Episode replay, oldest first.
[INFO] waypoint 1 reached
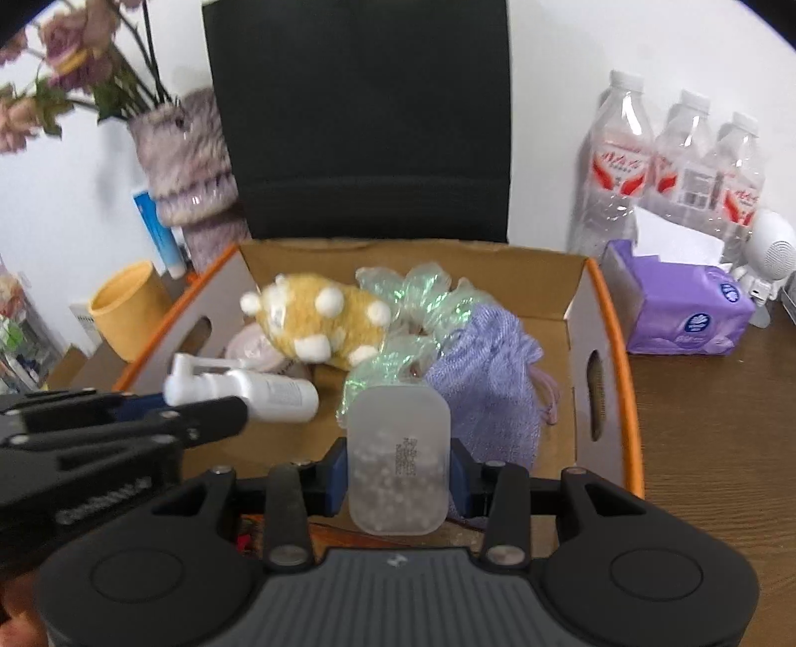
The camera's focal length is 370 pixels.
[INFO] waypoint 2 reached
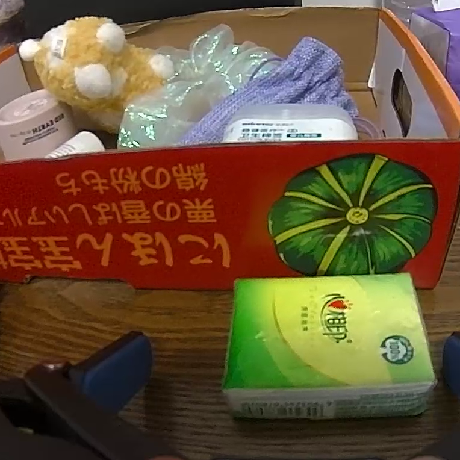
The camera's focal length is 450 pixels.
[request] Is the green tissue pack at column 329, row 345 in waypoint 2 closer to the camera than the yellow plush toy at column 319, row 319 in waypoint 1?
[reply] yes
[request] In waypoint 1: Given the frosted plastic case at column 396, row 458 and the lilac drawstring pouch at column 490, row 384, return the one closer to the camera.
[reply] frosted plastic case
